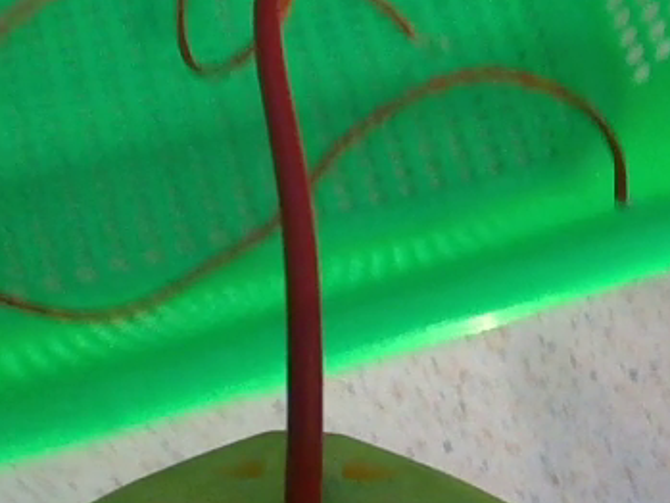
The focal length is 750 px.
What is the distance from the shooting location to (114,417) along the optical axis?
155 mm

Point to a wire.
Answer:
(290, 221)

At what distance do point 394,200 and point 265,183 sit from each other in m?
0.047

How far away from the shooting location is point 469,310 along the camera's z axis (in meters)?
0.170

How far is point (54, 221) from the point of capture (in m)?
0.251

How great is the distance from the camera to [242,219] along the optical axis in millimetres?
261

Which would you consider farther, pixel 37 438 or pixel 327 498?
pixel 37 438

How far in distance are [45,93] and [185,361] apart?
0.474ft

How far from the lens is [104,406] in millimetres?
156

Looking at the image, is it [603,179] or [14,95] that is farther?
[603,179]

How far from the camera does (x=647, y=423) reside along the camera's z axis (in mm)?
277

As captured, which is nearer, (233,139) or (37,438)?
(37,438)

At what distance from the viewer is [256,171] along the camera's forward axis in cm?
26.5

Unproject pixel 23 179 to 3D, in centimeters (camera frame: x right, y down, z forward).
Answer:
(-10.8, -2.5, 25.2)

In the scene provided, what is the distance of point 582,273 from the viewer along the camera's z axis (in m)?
0.176

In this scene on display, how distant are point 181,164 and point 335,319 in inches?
4.65

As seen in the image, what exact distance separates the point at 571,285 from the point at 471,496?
10.9 cm

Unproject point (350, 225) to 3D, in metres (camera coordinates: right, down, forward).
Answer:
(0.005, -0.009, 0.267)
